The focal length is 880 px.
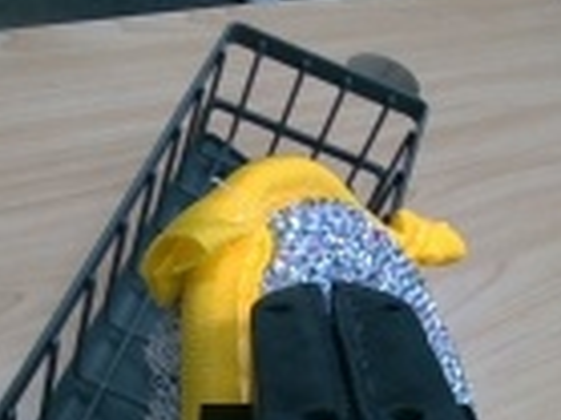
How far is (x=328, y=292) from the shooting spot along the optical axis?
0.12 meters

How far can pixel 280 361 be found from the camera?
9.3cm

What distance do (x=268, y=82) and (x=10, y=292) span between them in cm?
21.9

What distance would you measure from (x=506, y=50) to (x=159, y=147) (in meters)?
0.40

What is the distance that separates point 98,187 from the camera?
431 millimetres

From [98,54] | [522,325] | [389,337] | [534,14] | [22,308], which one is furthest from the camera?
[534,14]

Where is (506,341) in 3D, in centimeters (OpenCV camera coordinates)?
(11.3, 6.7, 44.3)

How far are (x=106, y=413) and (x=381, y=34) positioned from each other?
0.37 meters

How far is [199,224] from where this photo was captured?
0.463 feet

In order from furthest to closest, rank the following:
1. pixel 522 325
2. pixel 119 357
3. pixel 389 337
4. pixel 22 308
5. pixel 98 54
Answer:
1. pixel 98 54
2. pixel 522 325
3. pixel 22 308
4. pixel 119 357
5. pixel 389 337

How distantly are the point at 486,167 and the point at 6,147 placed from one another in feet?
0.91

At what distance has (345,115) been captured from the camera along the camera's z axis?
53.0 cm

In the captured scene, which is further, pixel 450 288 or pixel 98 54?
pixel 98 54

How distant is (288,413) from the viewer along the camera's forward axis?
82 mm

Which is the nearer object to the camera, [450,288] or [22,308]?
[22,308]

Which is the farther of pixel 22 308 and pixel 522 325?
pixel 522 325

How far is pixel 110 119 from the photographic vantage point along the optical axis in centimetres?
46.7

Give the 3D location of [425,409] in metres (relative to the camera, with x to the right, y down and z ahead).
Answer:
(0.014, 0.019, 0.083)

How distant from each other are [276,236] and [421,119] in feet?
0.78

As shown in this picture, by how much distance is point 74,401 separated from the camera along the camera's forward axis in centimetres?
31.4

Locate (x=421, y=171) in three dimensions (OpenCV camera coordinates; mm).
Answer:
(81, -21, 516)

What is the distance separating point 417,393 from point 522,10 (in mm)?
643

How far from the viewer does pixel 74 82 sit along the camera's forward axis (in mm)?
478
